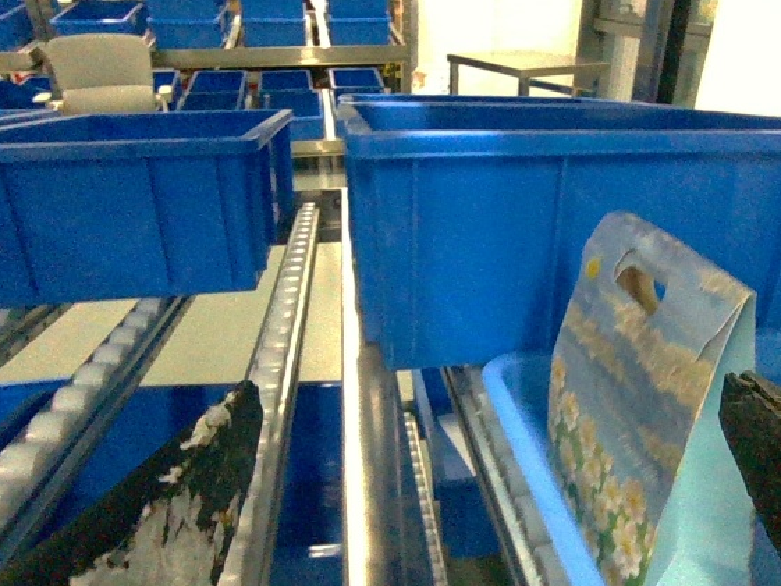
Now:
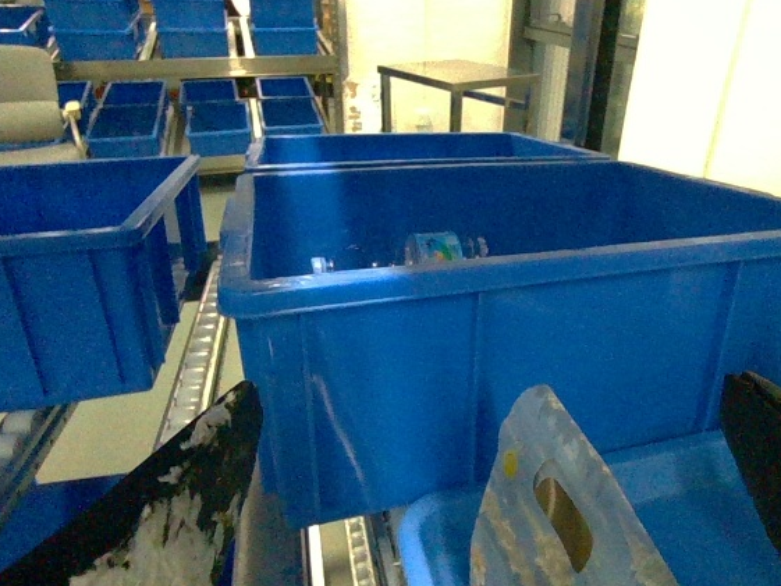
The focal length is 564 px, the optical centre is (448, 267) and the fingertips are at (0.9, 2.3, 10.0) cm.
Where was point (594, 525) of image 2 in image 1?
[668, 276]
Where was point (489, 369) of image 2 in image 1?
[569, 234]
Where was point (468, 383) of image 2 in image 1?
[550, 244]
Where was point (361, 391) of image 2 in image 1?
[458, 243]
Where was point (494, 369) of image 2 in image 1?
[573, 235]
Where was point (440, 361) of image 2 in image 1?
[527, 220]
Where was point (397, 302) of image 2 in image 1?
[493, 158]
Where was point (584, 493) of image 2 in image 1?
[660, 261]
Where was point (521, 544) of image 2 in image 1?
[601, 327]
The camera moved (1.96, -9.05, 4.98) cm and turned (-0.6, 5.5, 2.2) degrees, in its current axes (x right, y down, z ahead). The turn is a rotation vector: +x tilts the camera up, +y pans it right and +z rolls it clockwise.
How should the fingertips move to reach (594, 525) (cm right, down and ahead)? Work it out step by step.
In image 1: (668, 276)
Lens distortion: small
With the camera's turn undone = (668, 276) rotated by (0.6, -5.5, -2.2) degrees = (608, 263)
Shift in y = 263 - 525 = -262 px
Pixels from centre = 263 - 267 = -4 px
Depth = (focal length × move down - pixels from centre × move ahead) / shift = (564 × (-9.05) - (-4) × 4.98) / (-262) = (-5104.2 - (-19.92)) / (-262) = -5084.28 / (-262) = 19.4 cm
Right of the camera = (x - centre x) × depth / focal length = (594 - 448) × 19.4 / 564 = 5.0 cm
Down from the camera = (y - centre y) × depth / focal length = (525 - 267) × 19.4 / 564 = 8.9 cm
From the fingertips = (right, down, depth) - fingertips = (5.0, 8.9, 19.4) - (0.9, 2.3, 10.0) = (4.1, 6.6, 9.4) cm
Would closing now pinch that exact spot? no
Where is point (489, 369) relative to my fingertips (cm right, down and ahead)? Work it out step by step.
In image 1: (569, 234)
Lens distortion: small
With the camera's turn undone = (569, 234) rotated by (0.6, -5.5, -2.2) degrees = (512, 225)
Shift in y = 225 - 369 = -144 px
Pixels from centre = 225 - 267 = -42 px
Depth = (focal length × move down - pixels from centre × move ahead) / shift = (564 × (-9.05) - (-42) × 4.98) / (-144) = (-5104.2 - (-209.16)) / (-144) = -4895.04 / (-144) = 34.0 cm
Right of the camera = (x - centre x) × depth / focal length = (489 - 448) × 34.0 / 564 = 2.5 cm
Down from the camera = (y - centre y) × depth / focal length = (369 - 267) × 34.0 / 564 = 6.1 cm
From the fingertips = (right, down, depth) - fingertips = (2.5, 6.1, 34.0) - (0.9, 2.3, 10.0) = (1.6, 3.8, 24.0) cm
Would closing now pinch that exact spot? no
